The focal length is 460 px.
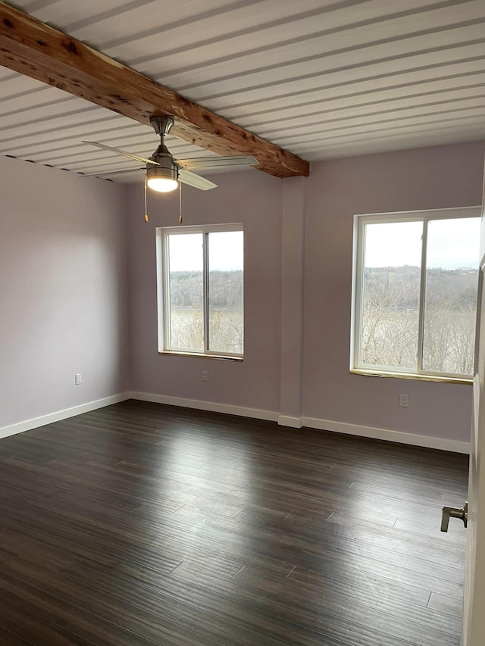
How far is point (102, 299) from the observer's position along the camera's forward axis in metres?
5.43

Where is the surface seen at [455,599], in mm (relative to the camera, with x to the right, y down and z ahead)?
(1023, 1327, 2184)

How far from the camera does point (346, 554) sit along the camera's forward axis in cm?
254

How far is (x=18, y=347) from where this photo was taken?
4473 mm

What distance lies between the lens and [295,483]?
340 cm

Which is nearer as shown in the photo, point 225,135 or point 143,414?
point 225,135

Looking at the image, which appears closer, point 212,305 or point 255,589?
point 255,589

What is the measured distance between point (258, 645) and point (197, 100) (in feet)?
9.65

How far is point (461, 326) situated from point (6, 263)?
422cm

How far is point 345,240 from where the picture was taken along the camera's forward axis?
439 centimetres

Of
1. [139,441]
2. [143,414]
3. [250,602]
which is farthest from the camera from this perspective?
[143,414]

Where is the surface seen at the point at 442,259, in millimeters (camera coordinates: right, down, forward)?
(1787, -570, 4074)

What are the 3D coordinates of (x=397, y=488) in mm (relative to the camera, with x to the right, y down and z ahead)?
(1140, 1215, 3348)

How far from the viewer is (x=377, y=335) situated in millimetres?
4441

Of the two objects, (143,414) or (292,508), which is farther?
(143,414)

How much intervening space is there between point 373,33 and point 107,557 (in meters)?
2.97

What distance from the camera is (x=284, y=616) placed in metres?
2.06

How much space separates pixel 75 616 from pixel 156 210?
4.37 m

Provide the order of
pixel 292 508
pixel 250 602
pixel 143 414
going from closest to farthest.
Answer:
pixel 250 602 < pixel 292 508 < pixel 143 414

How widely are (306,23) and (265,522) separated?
107 inches

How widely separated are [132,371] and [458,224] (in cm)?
410

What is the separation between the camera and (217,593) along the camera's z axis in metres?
2.21

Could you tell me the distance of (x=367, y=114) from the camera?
3.10 metres
